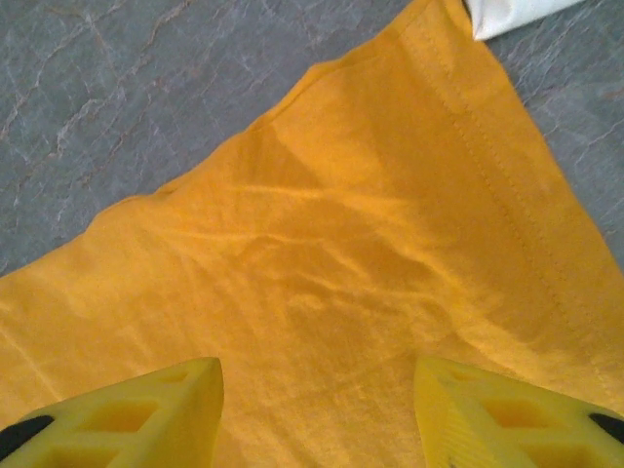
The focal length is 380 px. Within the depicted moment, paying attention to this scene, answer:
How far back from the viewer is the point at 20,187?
0.220 meters

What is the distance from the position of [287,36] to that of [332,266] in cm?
9.5

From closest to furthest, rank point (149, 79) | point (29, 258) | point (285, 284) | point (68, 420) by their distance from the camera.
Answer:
point (68, 420) < point (285, 284) < point (149, 79) < point (29, 258)

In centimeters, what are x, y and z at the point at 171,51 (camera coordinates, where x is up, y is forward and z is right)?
(8.4, 17.7, -6.8)

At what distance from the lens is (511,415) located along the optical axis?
0.067 meters

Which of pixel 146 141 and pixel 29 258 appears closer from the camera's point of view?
pixel 146 141

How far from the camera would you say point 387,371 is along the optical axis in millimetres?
143

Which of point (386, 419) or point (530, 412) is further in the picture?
point (386, 419)

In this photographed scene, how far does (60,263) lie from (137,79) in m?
0.110

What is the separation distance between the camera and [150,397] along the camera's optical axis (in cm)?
6.8

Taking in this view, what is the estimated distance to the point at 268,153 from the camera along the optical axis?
0.522 feet

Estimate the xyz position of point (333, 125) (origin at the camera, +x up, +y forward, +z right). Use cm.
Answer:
(4.1, 14.8, 0.7)

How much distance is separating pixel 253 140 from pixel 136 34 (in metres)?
0.086

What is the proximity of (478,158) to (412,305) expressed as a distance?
0.056 metres

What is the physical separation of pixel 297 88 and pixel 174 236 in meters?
0.088

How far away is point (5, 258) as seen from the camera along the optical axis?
0.747ft

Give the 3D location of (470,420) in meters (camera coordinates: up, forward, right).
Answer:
(-0.031, 0.061, 0.025)

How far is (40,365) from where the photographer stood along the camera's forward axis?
0.716 ft

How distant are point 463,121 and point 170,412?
12.2cm

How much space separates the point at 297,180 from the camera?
0.507 feet

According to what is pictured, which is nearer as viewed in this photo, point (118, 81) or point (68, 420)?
point (68, 420)

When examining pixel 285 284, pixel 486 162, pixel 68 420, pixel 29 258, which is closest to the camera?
pixel 68 420

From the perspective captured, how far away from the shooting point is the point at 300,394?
15.7 cm
